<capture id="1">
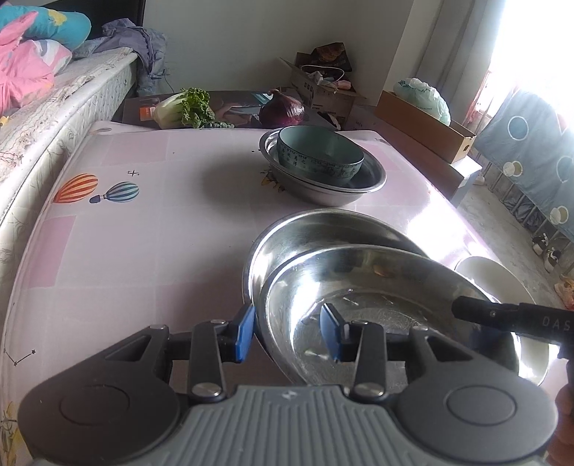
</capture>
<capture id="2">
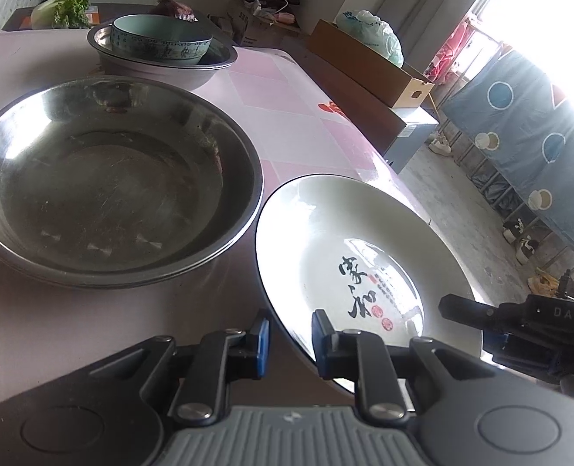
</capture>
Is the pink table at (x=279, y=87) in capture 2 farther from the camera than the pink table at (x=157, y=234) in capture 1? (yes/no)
Yes.

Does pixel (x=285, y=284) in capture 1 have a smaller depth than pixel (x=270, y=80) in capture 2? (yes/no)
Yes.

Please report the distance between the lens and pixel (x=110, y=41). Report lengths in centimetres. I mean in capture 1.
Approx. 84.7cm.

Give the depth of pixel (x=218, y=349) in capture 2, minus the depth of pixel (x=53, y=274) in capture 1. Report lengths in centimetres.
-10.2cm.

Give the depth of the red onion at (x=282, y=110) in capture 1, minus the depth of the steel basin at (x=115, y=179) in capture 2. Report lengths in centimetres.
35.8cm.

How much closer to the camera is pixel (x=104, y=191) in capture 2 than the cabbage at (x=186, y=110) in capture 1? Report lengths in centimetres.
28.7cm.

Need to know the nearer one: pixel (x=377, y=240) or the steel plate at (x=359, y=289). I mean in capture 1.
The steel plate at (x=359, y=289).

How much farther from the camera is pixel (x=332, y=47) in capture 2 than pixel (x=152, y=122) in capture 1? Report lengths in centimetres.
39.2cm.

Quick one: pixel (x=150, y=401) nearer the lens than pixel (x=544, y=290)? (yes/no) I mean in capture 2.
Yes.

